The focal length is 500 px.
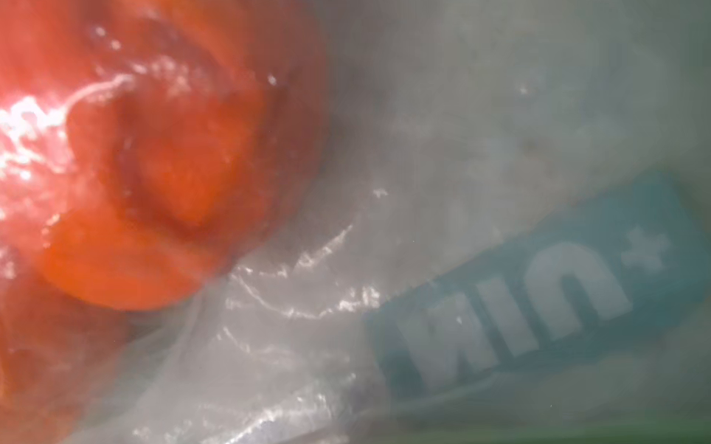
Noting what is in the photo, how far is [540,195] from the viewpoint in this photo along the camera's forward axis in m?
0.113

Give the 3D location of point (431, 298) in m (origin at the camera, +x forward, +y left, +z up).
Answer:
(0.117, -0.016, -0.016)

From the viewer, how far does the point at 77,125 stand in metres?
0.065

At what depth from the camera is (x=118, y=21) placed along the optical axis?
6.6 cm

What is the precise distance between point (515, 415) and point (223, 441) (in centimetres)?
6.9

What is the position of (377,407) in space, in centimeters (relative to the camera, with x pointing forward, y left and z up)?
(11.8, -0.4, -3.9)

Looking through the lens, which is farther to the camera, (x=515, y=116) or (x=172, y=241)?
(x=515, y=116)

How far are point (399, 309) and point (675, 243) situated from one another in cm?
5.3

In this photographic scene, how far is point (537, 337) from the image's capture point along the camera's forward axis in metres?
0.112

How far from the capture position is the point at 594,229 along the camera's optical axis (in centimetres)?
11.1

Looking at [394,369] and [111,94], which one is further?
[394,369]

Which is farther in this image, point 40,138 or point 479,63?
point 479,63

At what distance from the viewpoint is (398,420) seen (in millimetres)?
116

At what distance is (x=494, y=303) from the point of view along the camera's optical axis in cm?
11.4

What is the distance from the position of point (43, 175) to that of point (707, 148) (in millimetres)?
119

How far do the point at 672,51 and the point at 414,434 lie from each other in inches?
3.54

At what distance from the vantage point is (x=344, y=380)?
120mm

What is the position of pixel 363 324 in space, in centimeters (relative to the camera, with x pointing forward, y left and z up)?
(12.0, -0.1, -2.2)

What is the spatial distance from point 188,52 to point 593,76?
8.5 centimetres

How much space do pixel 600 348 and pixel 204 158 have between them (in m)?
0.084

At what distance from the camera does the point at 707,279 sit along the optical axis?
0.106 m
